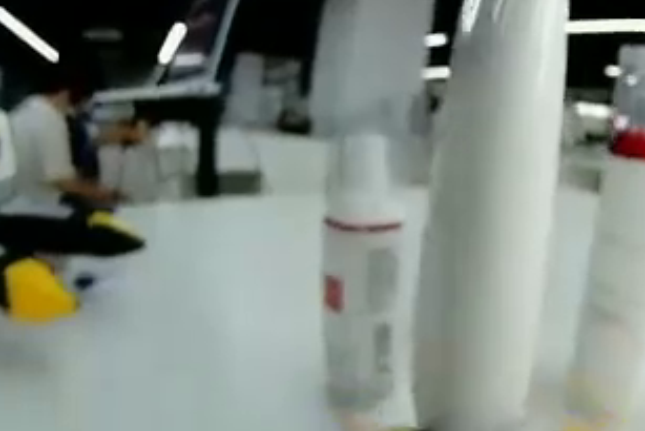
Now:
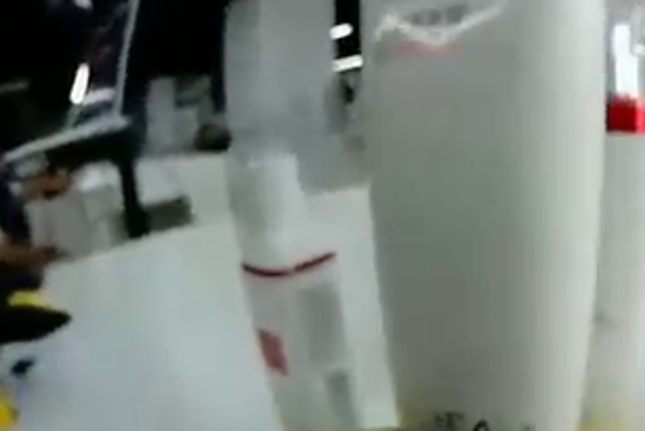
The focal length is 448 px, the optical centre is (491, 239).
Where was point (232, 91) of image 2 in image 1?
[319, 79]
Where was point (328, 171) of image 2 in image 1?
[409, 167]
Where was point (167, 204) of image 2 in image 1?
[240, 174]
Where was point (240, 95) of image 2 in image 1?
[327, 85]
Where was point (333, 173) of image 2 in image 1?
[407, 176]
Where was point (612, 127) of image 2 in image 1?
out of view
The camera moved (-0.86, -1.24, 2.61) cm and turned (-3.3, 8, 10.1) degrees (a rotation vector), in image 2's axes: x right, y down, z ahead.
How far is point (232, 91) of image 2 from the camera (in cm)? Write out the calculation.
Same point in image 1: (319, 79)
Lens distortion: too large to triangulate
Estimated depth ≈ 376.5 cm
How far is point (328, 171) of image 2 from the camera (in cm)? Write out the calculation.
Same point in image 1: (409, 167)
Lens distortion: too large to triangulate
Estimated depth ≈ 370.8 cm
